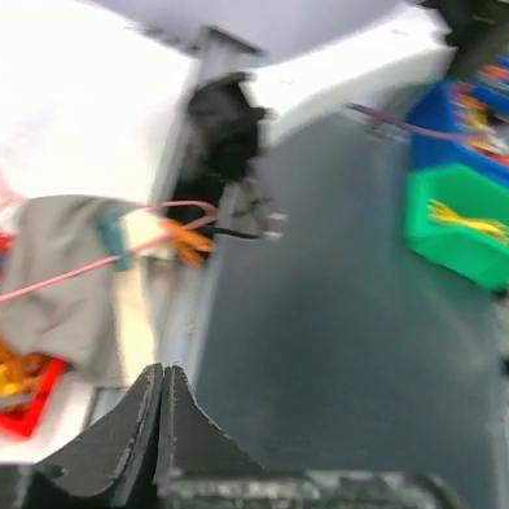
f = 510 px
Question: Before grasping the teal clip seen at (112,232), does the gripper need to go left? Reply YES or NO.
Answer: YES

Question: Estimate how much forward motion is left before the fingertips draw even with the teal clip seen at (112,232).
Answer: ~288 mm

